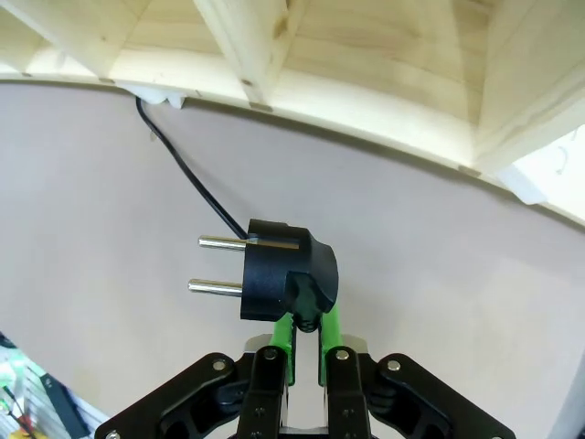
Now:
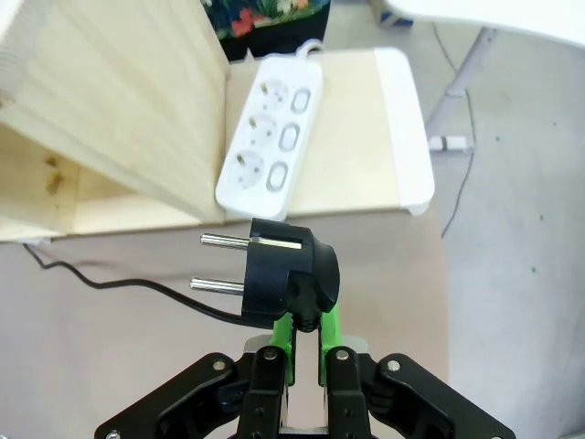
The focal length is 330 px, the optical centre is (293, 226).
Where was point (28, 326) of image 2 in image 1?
[98, 206]
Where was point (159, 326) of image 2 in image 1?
hidden
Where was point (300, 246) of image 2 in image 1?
moved
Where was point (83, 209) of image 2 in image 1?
[295, 81]
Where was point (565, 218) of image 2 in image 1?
out of view
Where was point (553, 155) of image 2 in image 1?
out of view
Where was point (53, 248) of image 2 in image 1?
[183, 117]
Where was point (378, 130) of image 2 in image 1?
out of view
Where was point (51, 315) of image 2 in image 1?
[146, 202]
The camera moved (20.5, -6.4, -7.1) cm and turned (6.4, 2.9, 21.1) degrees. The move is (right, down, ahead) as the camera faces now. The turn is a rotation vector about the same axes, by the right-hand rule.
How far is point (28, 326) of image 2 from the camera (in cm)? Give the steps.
In image 1: (98, 206)
Lens distortion: too large to triangulate
Depth: about 41.0 cm
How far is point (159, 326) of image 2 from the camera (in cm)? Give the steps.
In image 1: hidden, so can't triangulate
Depth: about 38.9 cm
